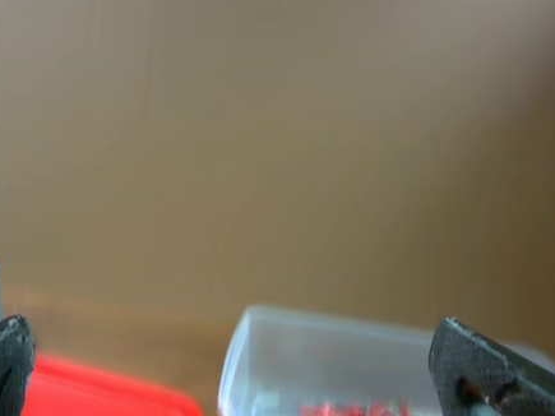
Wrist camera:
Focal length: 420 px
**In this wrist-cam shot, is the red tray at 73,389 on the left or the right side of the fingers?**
left

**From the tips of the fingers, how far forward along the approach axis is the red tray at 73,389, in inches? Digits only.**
9.8

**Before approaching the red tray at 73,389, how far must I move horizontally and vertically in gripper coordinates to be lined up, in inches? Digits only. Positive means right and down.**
-7.0, 12.9

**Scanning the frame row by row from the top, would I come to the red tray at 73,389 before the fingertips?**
no

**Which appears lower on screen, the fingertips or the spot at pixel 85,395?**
the spot at pixel 85,395

